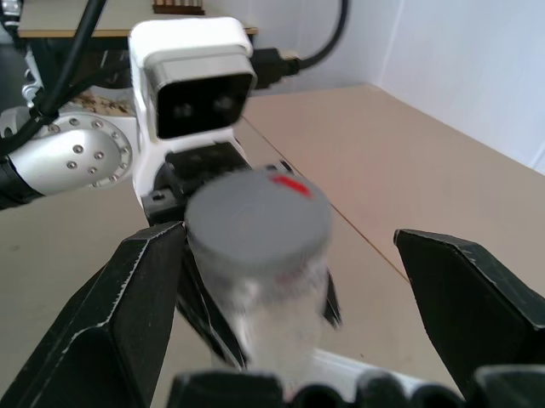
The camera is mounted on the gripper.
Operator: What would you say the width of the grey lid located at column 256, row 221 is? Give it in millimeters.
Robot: For the grey lid located at column 256, row 221, the width is 45 mm.
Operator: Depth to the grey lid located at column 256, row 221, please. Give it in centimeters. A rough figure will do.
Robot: The grey lid located at column 256, row 221 has a depth from the camera of 11 cm.
